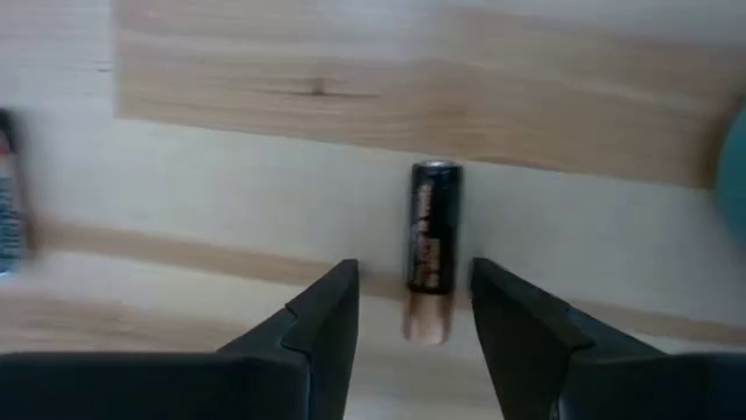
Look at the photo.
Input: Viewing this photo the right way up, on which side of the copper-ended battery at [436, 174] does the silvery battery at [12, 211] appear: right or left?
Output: Left.
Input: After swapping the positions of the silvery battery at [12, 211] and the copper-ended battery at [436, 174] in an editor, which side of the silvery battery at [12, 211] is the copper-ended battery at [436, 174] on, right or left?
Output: Left.
